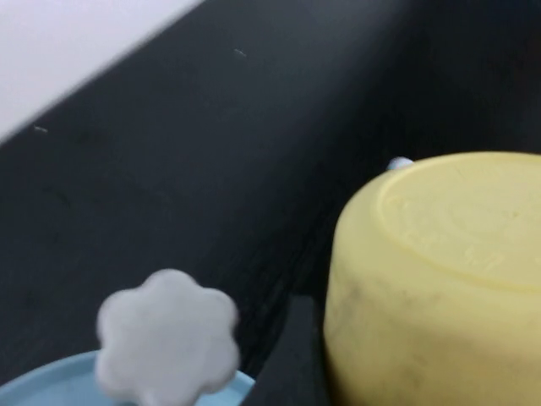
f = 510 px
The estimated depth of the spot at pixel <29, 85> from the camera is 33.0 centimetres.
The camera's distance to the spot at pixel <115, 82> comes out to 38.8 centimetres.
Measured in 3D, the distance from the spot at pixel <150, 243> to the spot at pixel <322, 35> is 29.8 centimetres.
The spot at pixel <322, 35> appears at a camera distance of 50.3 centimetres.
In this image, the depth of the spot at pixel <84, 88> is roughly 37.7 centimetres.
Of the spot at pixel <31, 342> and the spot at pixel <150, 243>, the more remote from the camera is the spot at pixel <150, 243>.
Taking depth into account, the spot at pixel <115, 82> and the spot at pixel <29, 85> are 7.1 centimetres apart.
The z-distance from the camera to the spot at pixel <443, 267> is 7.6 centimetres.
